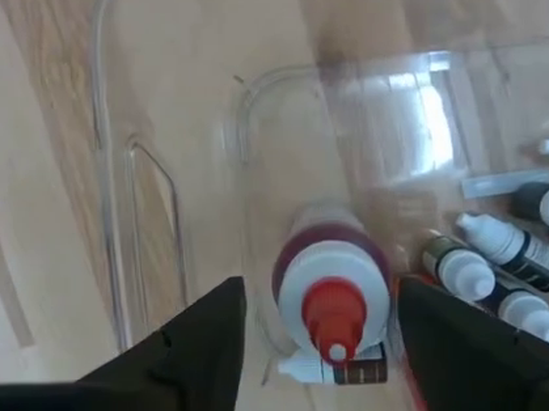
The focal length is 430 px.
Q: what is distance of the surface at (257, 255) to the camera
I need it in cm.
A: 20.6 centimeters
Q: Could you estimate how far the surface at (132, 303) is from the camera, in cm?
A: 21.4 centimeters
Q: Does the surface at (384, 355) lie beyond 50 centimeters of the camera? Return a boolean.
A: false
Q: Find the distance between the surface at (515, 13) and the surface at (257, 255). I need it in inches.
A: 6.3 inches
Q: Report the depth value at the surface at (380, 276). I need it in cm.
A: 10.3 centimeters
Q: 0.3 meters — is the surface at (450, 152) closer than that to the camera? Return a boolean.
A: true
